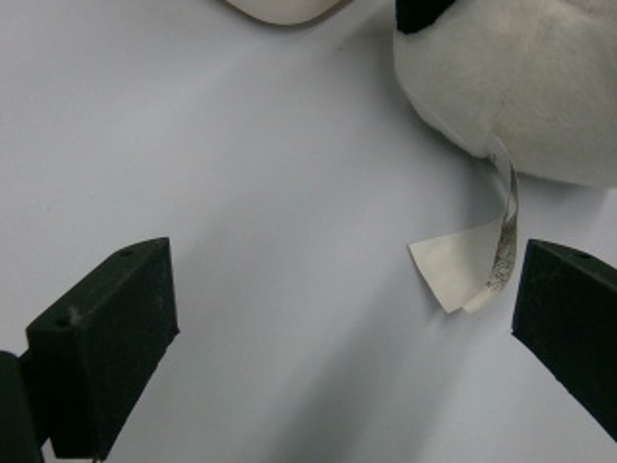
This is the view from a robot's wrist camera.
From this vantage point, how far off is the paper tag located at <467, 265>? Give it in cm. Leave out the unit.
18.0
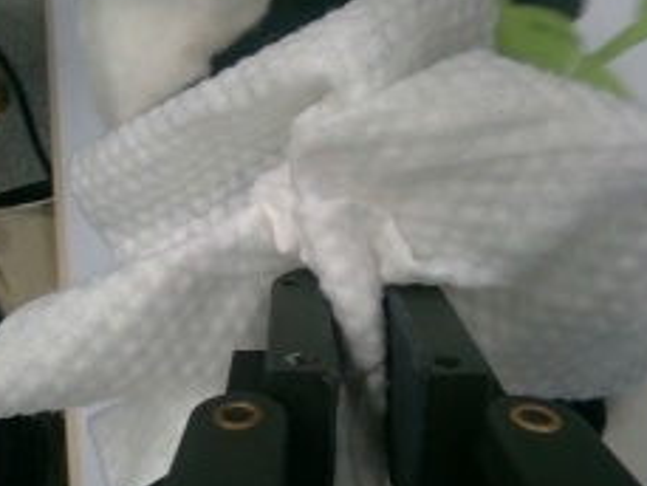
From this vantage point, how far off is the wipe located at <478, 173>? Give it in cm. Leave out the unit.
9.3
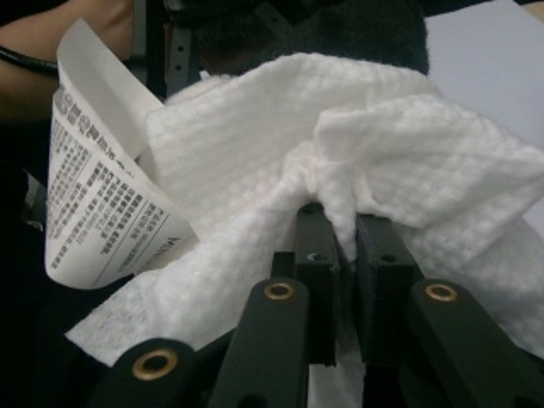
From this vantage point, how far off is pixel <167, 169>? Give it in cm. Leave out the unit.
11.9
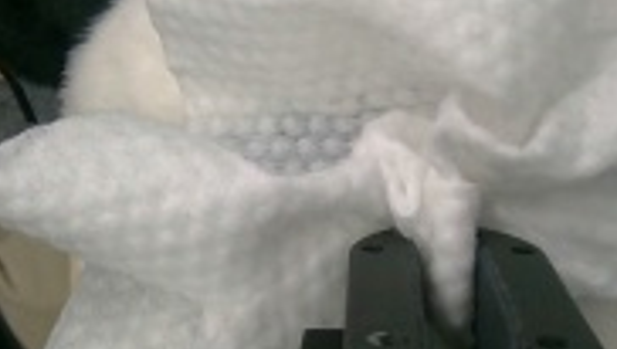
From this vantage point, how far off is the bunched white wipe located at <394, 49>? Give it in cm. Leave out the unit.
10.6
